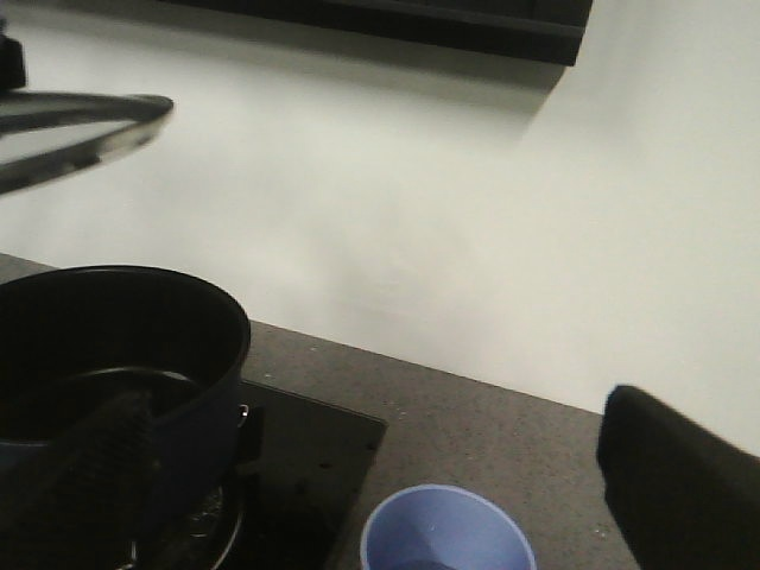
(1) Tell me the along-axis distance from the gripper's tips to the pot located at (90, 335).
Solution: 0.258 meters
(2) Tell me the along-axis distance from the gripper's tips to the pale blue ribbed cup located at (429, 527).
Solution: 0.148 meters
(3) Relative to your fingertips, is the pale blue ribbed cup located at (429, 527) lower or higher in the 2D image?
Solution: Lower
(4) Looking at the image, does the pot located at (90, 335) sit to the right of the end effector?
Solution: No
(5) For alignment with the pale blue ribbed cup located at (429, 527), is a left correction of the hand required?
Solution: No
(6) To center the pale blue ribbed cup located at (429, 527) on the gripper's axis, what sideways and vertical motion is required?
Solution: 0.026 meters to the right and 0.168 meters down
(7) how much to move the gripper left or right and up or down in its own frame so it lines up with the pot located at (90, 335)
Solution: 0.194 meters to the left and 0.107 meters down
